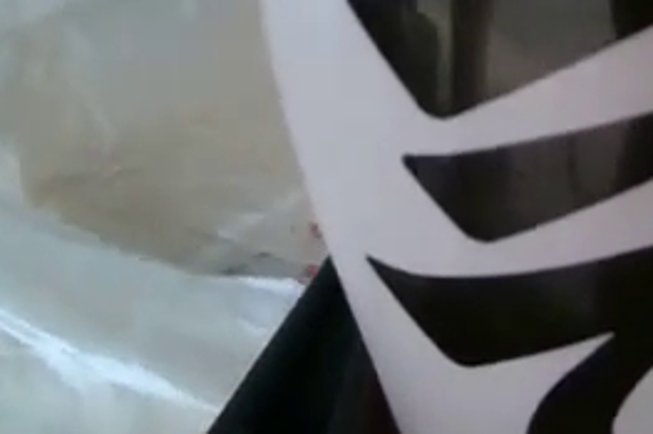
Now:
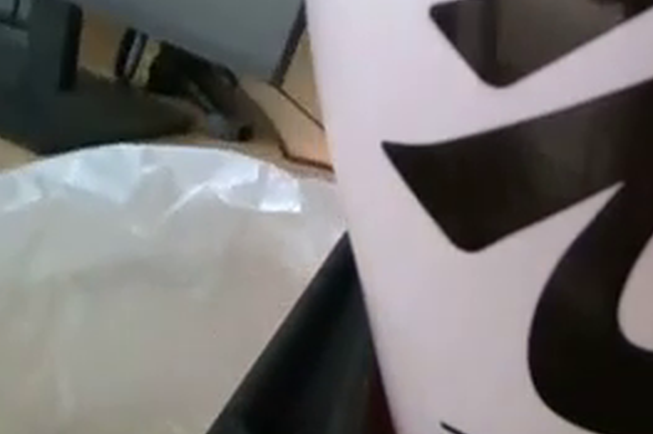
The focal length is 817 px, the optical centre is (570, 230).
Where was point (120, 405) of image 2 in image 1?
[156, 125]
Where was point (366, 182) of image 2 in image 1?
moved
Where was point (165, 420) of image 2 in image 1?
[201, 130]
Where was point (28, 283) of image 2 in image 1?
[26, 20]
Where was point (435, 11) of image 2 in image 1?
moved
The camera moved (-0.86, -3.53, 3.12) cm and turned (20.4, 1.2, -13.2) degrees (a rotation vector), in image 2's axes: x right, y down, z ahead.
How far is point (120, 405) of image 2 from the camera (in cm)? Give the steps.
In image 1: (156, 125)
Lens distortion: small
Without the rotation = (156, 125) rotated by (-20.4, -1.2, 13.2) degrees = (137, 321)
Shift in y = 321 - 405 = -84 px
Pixels from centre = 321 - 230 = 91 px
Depth = (focal length · move down - pixels from centre · move ahead) / shift = (817 · (-3.53) - 91 · 3.12) / (-84) = (-2884.01 - 283.92) / (-84) = -3167.93 / (-84) = 37.7 cm
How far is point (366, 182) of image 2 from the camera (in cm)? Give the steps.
In image 1: it moved, so can't triangulate
Depth ≈ 7.0 cm
